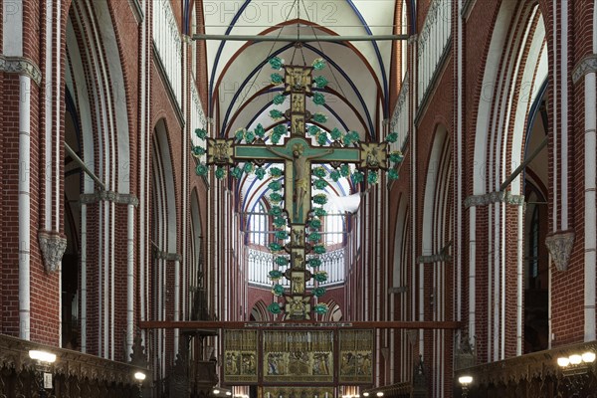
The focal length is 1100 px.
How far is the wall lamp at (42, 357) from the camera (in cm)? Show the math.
Edge pixels: (28, 354), (56, 358)
True size ≈ 36.1 cm
Size in pixels = sqrt((56 - 28)^2 + (358 - 354)^2) = 28 px
Depth = focal length * true size / size in pixels = 1100 * 36.1 / 28 = 1418.2 cm
